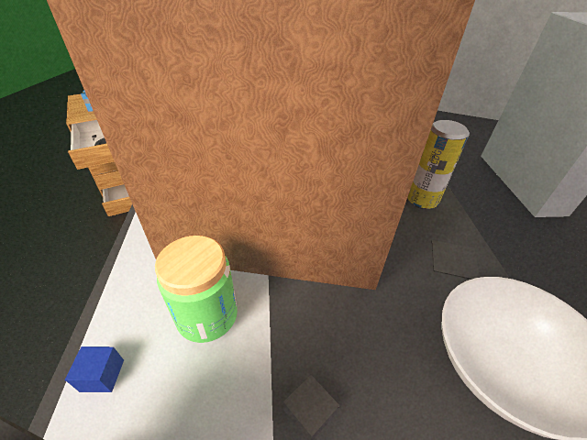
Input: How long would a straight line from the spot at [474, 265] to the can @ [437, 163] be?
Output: Approximately 15.1 cm
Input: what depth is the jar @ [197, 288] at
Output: Approximately 29.0 cm
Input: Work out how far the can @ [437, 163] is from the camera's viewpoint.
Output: Approximately 46.8 cm
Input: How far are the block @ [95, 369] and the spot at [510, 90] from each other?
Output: Approximately 285.7 cm
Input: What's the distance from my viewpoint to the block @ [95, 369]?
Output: Approximately 30.3 cm
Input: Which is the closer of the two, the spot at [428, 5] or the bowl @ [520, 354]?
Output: The spot at [428, 5]
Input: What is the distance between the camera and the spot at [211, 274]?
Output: Approximately 29.5 cm
